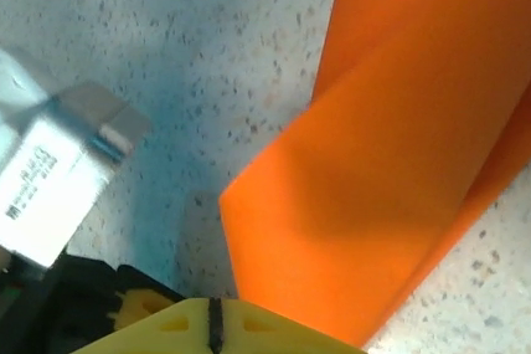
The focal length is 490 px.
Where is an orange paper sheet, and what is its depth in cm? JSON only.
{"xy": [462, 54], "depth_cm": 10.7}
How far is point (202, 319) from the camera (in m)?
0.080
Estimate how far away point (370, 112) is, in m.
0.120
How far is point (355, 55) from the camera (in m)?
0.134
